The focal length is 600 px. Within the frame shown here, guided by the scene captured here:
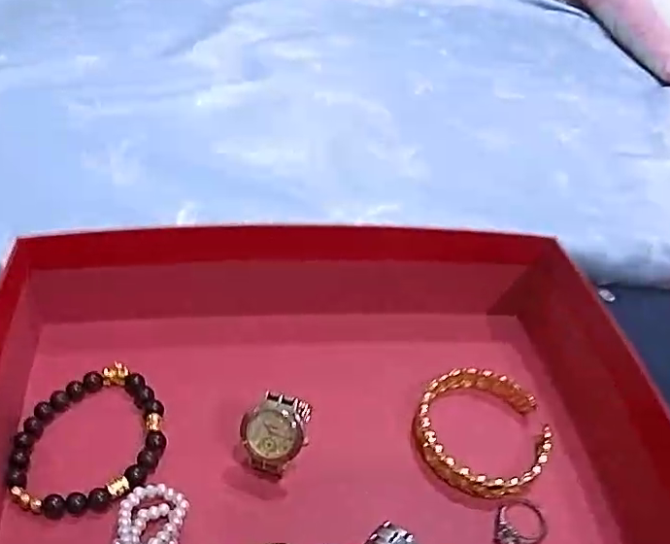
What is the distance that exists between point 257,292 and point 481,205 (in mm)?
134

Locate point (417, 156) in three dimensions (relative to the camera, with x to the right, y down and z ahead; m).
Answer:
(0.048, -0.069, 0.346)

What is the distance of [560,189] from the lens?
0.354 m

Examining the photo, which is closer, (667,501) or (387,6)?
(667,501)

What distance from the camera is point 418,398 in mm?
240

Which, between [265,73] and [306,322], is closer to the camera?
[306,322]

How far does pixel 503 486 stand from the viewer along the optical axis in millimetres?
202

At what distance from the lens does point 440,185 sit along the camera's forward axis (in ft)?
1.063

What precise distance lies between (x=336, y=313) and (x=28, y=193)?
162mm

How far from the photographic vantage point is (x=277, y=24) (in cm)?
54.3

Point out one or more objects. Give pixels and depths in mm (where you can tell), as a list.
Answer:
- red tray (269, 239): 243 mm
- pale blue quilt (219, 103): 368 mm
- gold watch (274, 432): 193 mm
- ring (519, 527)
- dark bead bracelet (89, 452)
- gold bangle (484, 432)

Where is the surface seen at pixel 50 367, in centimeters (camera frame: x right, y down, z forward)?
(-11.8, 3.6, 22.5)

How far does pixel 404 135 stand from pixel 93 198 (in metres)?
0.192

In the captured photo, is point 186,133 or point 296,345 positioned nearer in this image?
point 296,345

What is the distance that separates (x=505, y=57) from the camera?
601 millimetres

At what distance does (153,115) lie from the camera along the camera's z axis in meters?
0.345

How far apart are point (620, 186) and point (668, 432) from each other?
0.243 metres

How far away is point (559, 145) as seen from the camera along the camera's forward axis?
416mm
